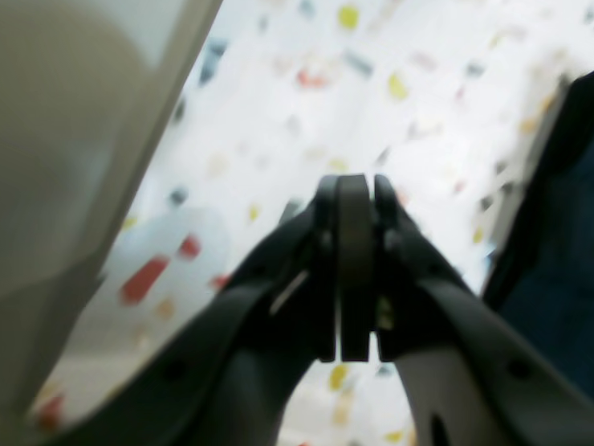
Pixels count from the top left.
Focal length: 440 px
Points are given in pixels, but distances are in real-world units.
> Distance, the point at 409,104 to the point at 50,70? A rough figure will do. Reply in plain English.
They're about 6 inches apart.
> The point at 567,15 and the point at 147,39: distance? A rough figure will do. Reply in plain English.
roughly 8 inches
> Report the depth value at the point at 409,104. A rough figure will do. Reply in plain English.
Roughly 8 inches from the viewpoint.
